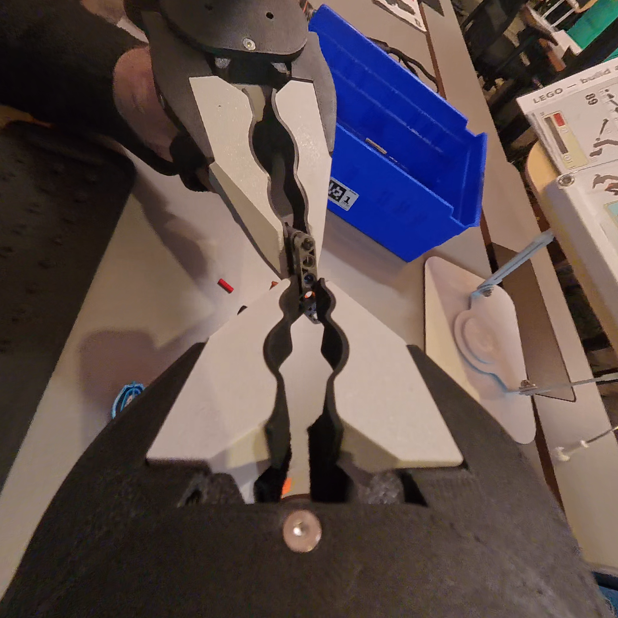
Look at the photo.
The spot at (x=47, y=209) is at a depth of 0.247 m.
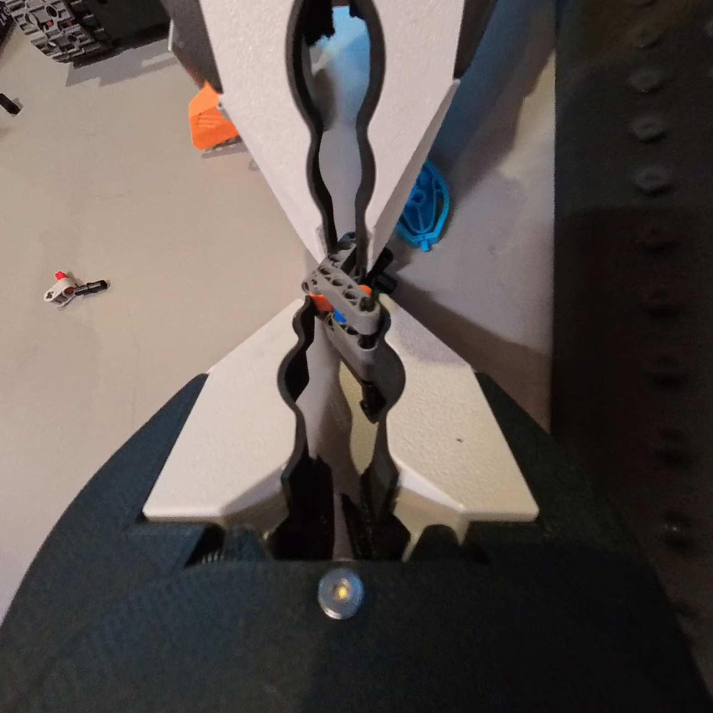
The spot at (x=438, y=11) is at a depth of 0.083 m.
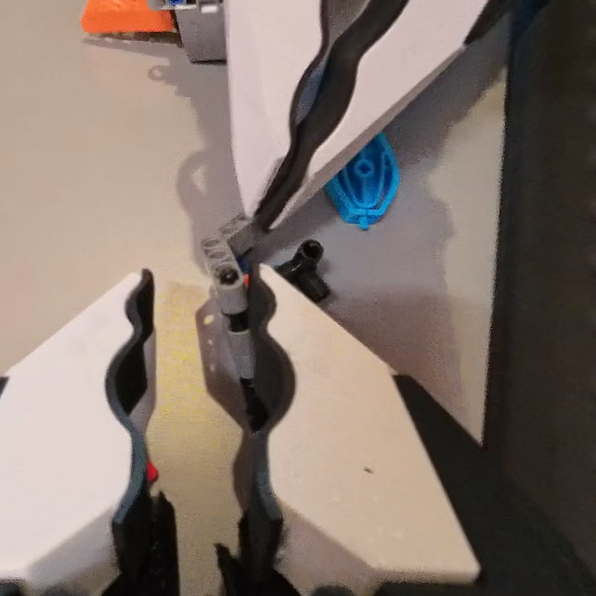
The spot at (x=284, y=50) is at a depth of 0.121 m.
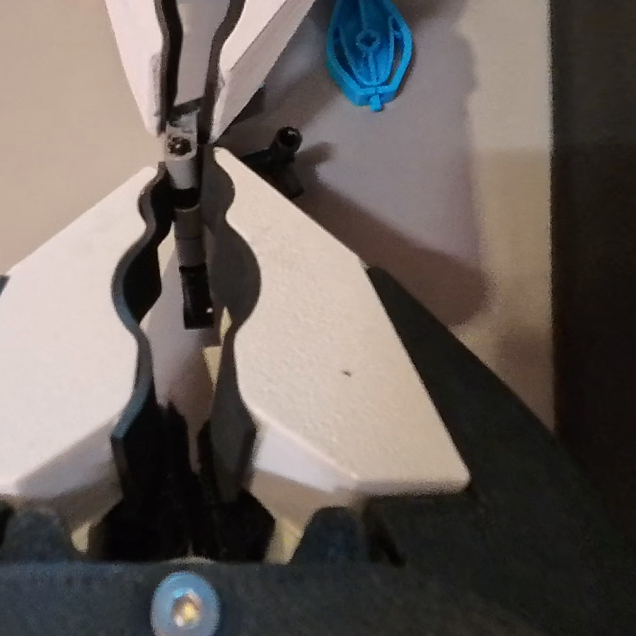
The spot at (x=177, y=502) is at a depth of 0.151 m.
